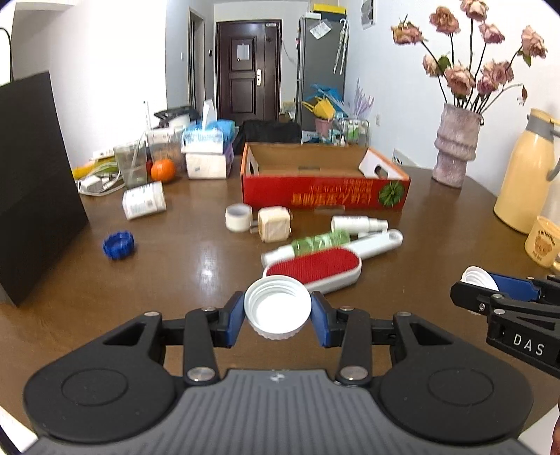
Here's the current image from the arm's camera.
From the lens, the brown table @ (175, 273) is about 33.4 centimeters away.
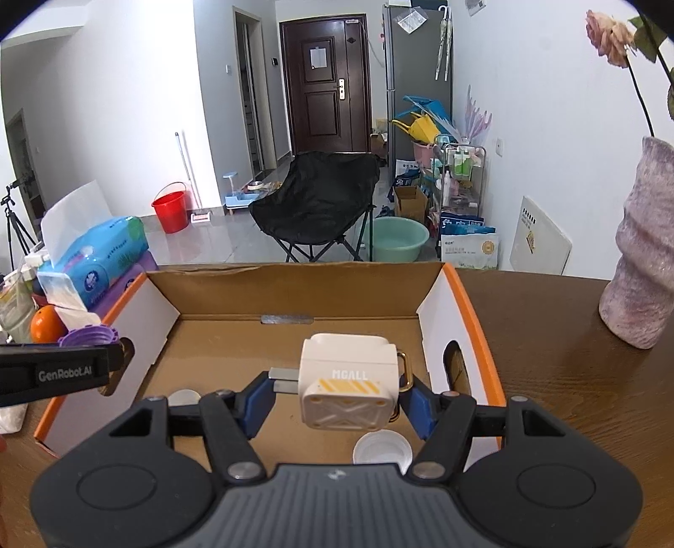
From the lens, the white lid @ (381, 451) is about 20.1 centimeters away.
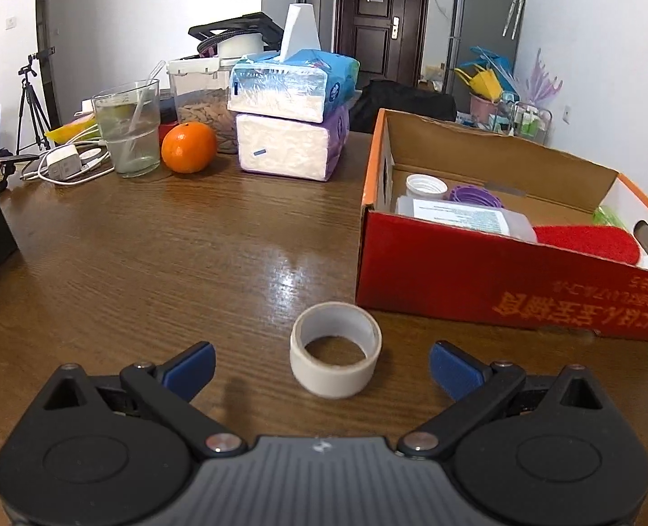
From the lens, the straw @ (138, 109) is about 31.3 centimeters away.
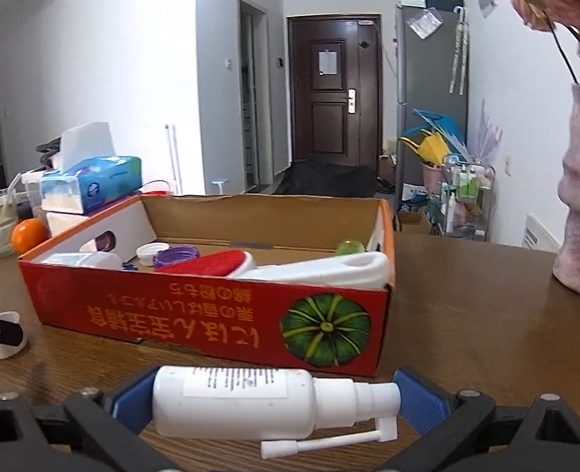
From the lens, the box @ (180, 312) is about 25.4 centimeters away.
